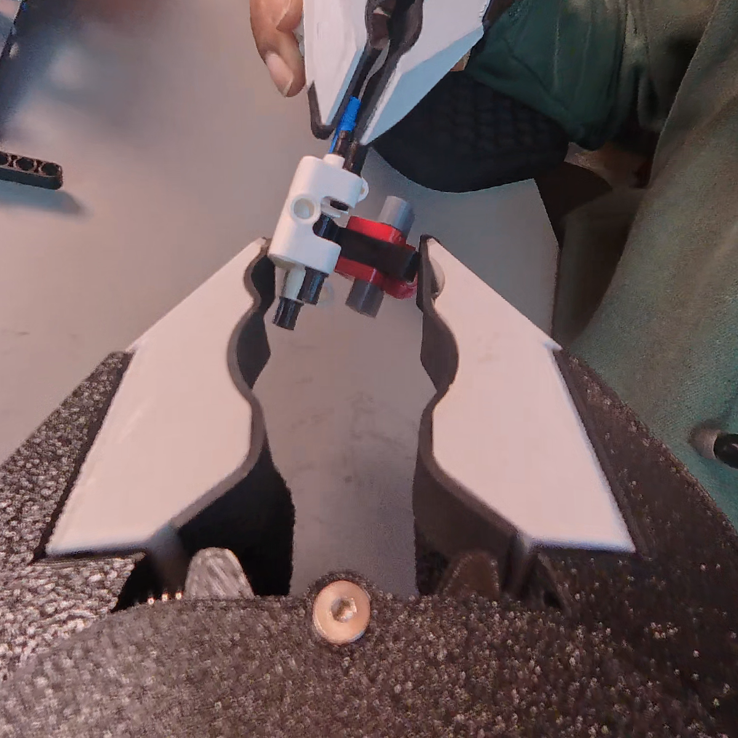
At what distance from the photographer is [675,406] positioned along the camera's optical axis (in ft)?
0.696

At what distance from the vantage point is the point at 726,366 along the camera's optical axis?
20.0cm

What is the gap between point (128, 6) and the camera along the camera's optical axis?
237mm

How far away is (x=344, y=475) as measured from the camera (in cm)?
19.2

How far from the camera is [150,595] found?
0.064 meters

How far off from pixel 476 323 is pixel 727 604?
57 millimetres

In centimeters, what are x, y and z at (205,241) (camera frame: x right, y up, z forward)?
(-7.0, 5.6, 20.4)

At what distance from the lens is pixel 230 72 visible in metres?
0.251

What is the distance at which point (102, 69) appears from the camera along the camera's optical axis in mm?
214

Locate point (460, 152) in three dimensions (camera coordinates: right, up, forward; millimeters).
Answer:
(54, 130, 278)

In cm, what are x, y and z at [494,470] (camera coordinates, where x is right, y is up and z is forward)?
(1.8, -1.4, 7.5)

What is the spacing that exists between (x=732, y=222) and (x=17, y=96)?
313 mm

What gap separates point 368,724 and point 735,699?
37mm

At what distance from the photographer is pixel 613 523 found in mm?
70

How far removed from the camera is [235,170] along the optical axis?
0.225 m
